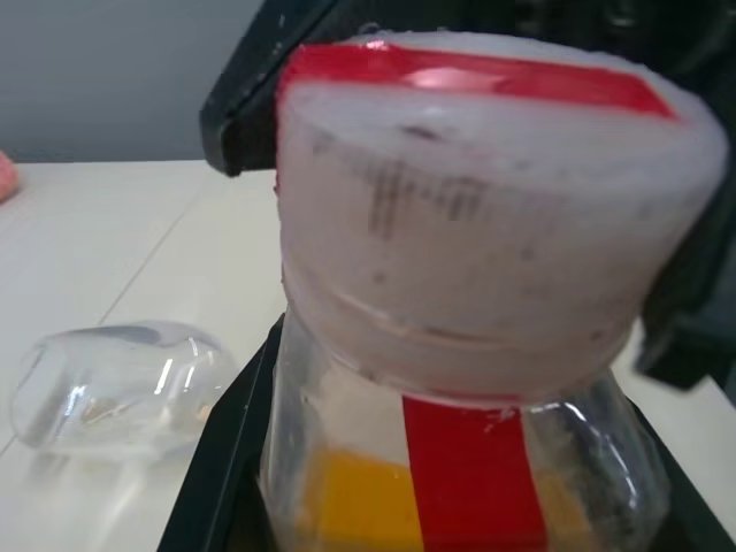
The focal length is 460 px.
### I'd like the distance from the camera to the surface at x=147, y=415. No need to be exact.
It's about 24 cm away.

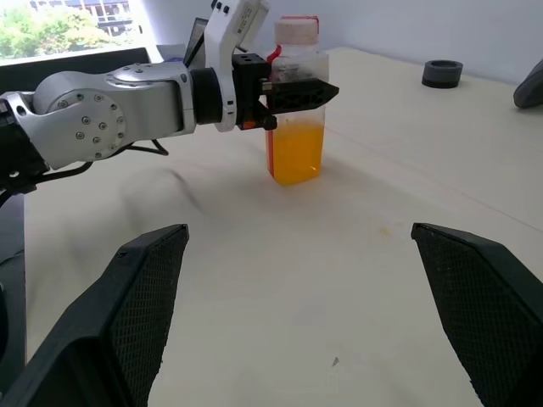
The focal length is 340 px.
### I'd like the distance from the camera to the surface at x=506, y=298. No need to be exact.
It's about 6 cm away.

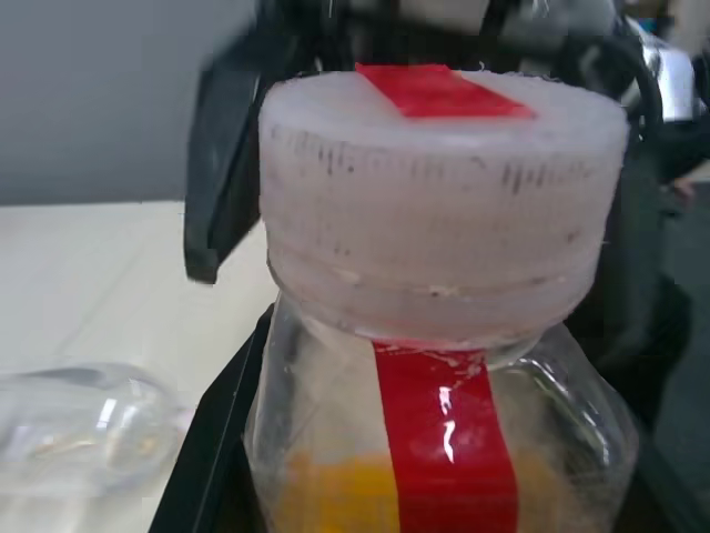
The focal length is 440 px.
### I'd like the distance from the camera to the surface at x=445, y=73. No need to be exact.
It's about 7 cm away.

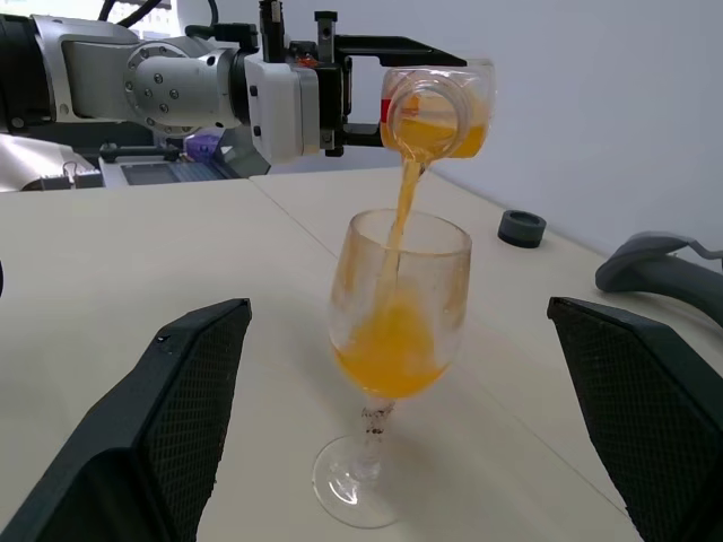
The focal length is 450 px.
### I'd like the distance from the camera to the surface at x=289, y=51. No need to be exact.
It's about 25 cm away.

